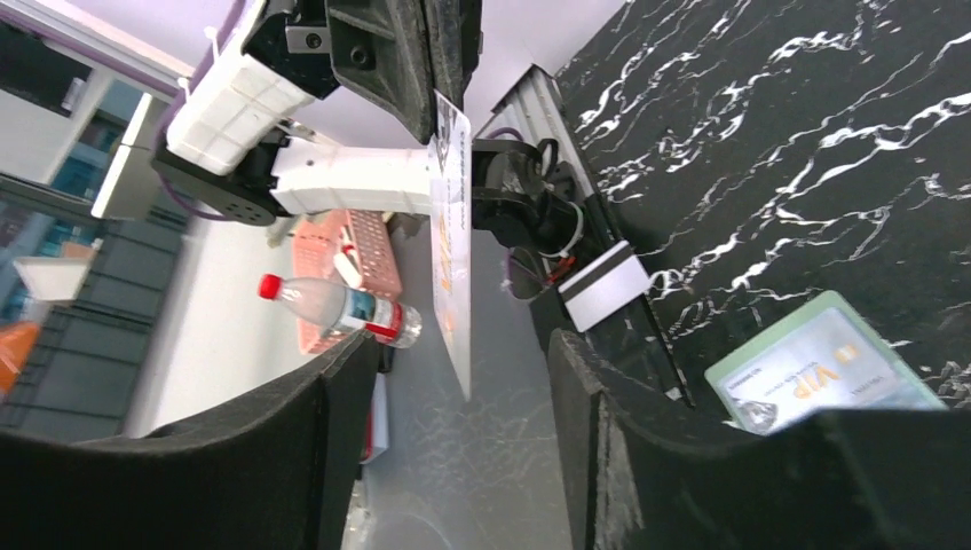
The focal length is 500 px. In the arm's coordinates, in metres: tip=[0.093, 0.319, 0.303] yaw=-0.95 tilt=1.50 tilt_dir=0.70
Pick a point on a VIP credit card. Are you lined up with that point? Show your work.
VIP credit card: pixel (818, 363)
Where the gripper would land if it went straight down: (460, 338)
Gap right in the picture ≈ 0.024 m
Gap up in the picture ≈ 0.061 m (measured parallel to the ground, though from here the point appears below the landing spot)
Picture right, in the arm's axes = (cos(yaw), sin(yaw)) = (cos(-0.95), sin(-0.95)) = (0.582, -0.813)
Picture up, in the arm's axes = (-sin(yaw), cos(yaw)) = (0.813, 0.582)
Move = gap right × picture right + gap up × picture up = 0.024 × (0.582, -0.813) + 0.061 × (0.813, 0.582) = (0.064, 0.016) m
Target = tip + move = (0.093, 0.319) + (0.064, 0.016) = (0.157, 0.335) m
Length of the move = √(0.064² + 0.016²) = 0.066 m
Lined up (within 0.02 m)? 0.066 ≥ 0.02, so no
